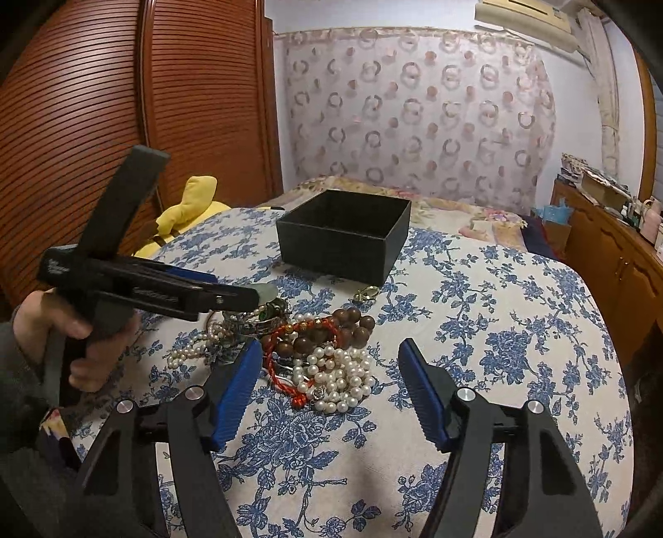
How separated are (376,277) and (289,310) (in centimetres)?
9.4

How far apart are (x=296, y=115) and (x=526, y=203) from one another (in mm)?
2156

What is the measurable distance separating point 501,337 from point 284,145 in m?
2.447

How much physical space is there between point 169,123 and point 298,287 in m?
0.918

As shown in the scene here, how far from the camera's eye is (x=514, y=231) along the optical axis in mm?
986

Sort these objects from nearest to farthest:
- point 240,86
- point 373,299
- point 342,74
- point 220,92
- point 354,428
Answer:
1. point 354,428
2. point 373,299
3. point 220,92
4. point 240,86
5. point 342,74

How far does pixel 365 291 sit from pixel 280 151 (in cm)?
237.0

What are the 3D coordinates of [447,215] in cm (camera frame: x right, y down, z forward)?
(58.1, -31.8, 114.3)

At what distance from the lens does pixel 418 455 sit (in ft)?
0.413

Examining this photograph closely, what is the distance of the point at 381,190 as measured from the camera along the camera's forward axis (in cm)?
142.8

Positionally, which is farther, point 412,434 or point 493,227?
point 493,227

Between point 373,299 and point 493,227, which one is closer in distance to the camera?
point 373,299

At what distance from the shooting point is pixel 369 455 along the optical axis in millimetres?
131

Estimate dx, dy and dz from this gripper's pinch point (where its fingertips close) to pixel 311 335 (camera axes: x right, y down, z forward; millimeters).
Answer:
(-15, 5, 59)

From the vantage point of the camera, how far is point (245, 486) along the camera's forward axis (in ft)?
0.369

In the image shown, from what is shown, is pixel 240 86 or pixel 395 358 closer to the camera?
pixel 395 358

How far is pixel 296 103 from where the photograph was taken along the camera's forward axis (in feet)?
6.218

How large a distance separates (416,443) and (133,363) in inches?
10.05

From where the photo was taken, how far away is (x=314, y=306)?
0.814 feet

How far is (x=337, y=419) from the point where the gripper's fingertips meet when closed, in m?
0.063

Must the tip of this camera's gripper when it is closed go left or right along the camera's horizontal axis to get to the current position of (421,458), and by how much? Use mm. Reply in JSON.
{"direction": "right", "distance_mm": 56}

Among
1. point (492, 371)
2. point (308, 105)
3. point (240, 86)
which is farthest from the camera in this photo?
point (308, 105)

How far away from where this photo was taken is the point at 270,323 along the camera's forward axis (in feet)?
0.630

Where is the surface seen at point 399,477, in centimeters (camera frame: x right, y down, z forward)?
(4.2, 12.0, 11.6)

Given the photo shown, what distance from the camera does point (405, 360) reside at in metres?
0.106

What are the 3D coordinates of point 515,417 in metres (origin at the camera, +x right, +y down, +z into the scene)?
(0.062, 0.046, 0.060)

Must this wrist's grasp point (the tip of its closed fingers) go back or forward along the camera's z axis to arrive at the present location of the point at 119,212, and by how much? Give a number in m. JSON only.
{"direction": "back", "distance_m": 0.018}
